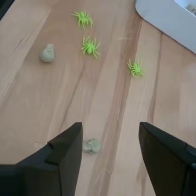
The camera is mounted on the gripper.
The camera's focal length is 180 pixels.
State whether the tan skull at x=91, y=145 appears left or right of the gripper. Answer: Left.
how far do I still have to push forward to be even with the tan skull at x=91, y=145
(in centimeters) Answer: The tan skull at x=91, y=145 is 7.6 cm ahead.
